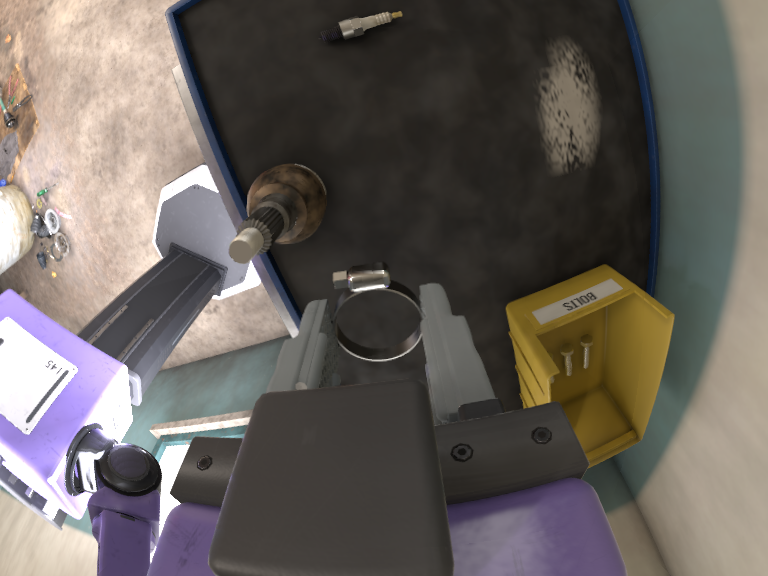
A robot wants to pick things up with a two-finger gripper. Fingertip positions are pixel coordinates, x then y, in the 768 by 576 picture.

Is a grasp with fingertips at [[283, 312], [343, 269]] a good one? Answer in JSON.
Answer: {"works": false, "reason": "misses"}

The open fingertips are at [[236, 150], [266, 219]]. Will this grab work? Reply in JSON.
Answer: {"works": false, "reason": "finger_hits_object"}

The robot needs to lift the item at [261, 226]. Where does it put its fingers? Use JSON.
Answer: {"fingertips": [[223, 200], [301, 251]]}

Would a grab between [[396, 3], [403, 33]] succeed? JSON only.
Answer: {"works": true}

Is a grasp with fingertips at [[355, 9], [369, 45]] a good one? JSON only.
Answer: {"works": true}

